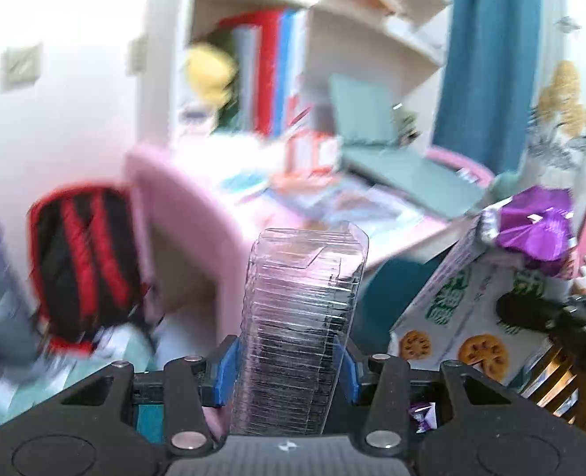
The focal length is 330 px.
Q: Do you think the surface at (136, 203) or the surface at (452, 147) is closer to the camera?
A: The surface at (136, 203)
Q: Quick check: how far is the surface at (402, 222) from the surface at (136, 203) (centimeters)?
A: 56.6cm
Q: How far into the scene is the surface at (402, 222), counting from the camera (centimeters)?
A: 58.4cm
